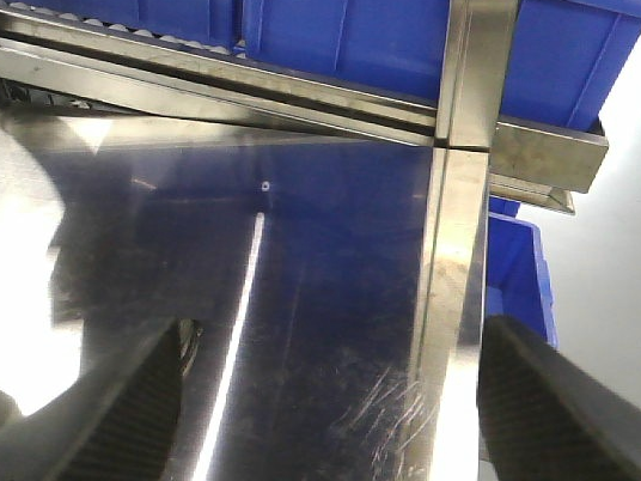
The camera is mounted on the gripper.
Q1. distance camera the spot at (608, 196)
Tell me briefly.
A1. Estimated at 1869 mm.

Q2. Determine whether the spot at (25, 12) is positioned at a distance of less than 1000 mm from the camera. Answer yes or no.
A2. yes

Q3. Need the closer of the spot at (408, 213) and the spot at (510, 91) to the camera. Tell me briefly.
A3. The spot at (408, 213), it seems.

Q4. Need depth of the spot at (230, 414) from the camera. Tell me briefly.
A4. Close to 385 mm.

